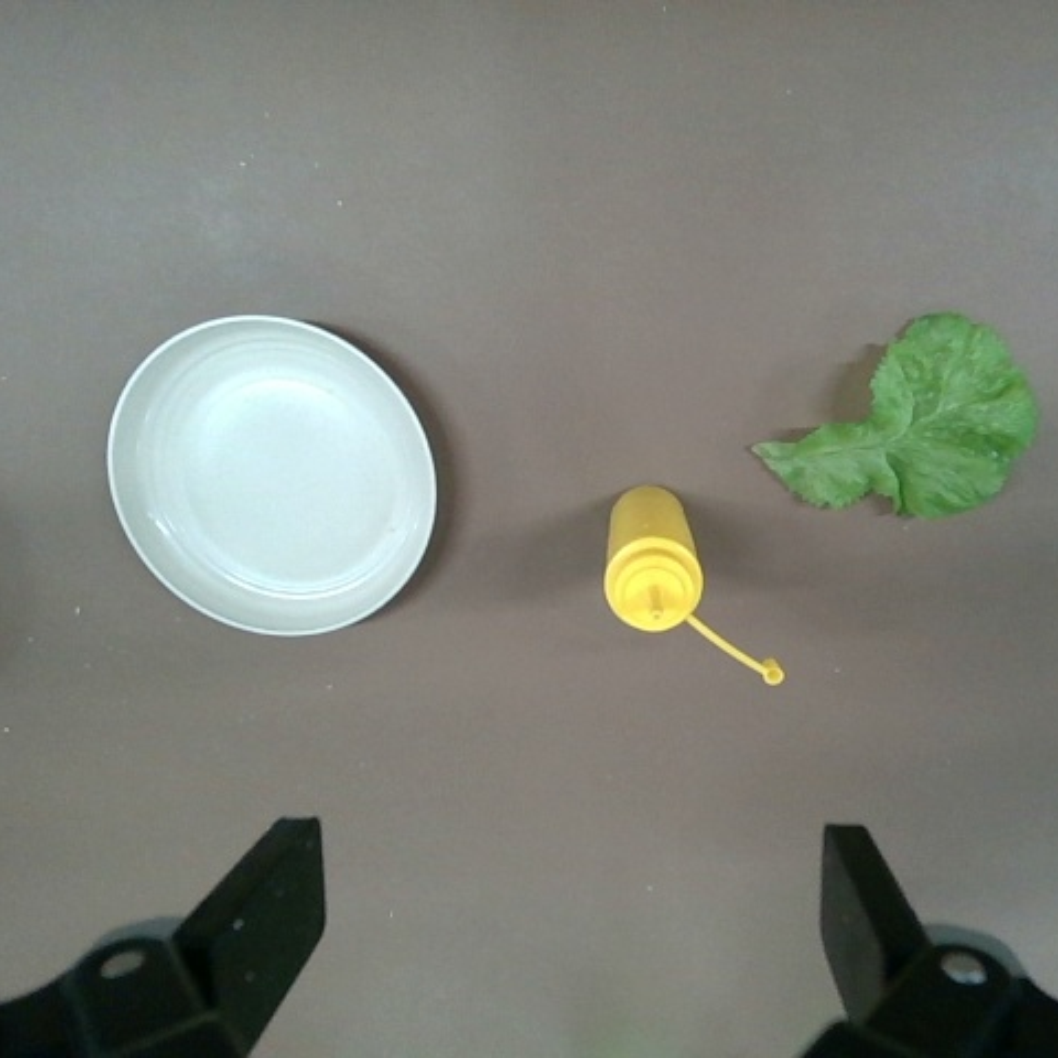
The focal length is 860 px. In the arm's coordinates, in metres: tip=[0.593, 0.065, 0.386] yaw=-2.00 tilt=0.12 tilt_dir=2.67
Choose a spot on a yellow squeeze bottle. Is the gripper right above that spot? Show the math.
Yellow squeeze bottle: at (653, 556)
Where the gripper would land: (615, 484)
Offset right in the picture: about 0.020 m
Offset up in the picture: about -0.008 m
Picture right, in the arm's axes = (cos(yaw), sin(yaw)) = (cos(-2.00), sin(-2.00)) = (-0.416, -0.909)
Picture up, in the arm's axes = (-sin(yaw), cos(yaw)) = (0.909, -0.416)
Move = offset right * picture right + offset up * picture up = 0.020 * (-0.416, -0.909) + (-0.008) * (0.909, -0.416) = (-0.016, -0.015) m
New position = tip + move = (0.593, 0.065) + (-0.016, -0.015) = (0.577, 0.050) m
Distance to move = sqrt((-0.016)^2 + (-0.015)^2) = 0.022 m
Lined up (within 0.02 m)? 0.022 >= 0.02, so no
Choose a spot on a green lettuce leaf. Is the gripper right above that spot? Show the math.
Green lettuce leaf: at (920, 422)
Where the gripper would land: (615, 484)
Offset right in the picture: about 0.187 m
Offset up in the picture: about 0.041 m
Picture right, in the arm's axes = (cos(yaw), sin(yaw)) = (cos(-2.00), sin(-2.00)) = (-0.416, -0.909)
Picture up, in the arm's axes = (-sin(yaw), cos(yaw)) = (0.909, -0.416)
Move = offset right * picture right + offset up * picture up = 0.187 * (-0.416, -0.909) + 0.041 * (0.909, -0.416) = (-0.041, -0.187) m
New position = tip + move = (0.593, 0.065) + (-0.041, -0.187) = (0.552, -0.122) m
Distance to move = sqrt((-0.041)^2 + (-0.187)^2) = 0.191 m
Lined up (within 0.02 m)? 0.191 >= 0.02, so no
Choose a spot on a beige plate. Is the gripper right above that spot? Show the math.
Beige plate: at (274, 474)
Where the gripper would land: (615, 484)
Offset right in the picture: about -0.214 m
Offset up in the picture: about 0.010 m
Picture right, in the arm's axes = (cos(yaw), sin(yaw)) = (cos(-2.00), sin(-2.00)) = (-0.416, -0.909)
Picture up, in the arm's axes = (-sin(yaw), cos(yaw)) = (0.909, -0.416)
Move = offset right * picture right + offset up * picture up = -0.214 * (-0.416, -0.909) + 0.010 * (0.909, -0.416) = (0.098, 0.190) m
New position = tip + move = (0.593, 0.065) + (0.098, 0.190) = (0.691, 0.255) m
Distance to move = sqrt(0.098^2 + 0.190^2) = 0.214 m
Lined up (within 0.02 m)? 0.214 >= 0.02, so no
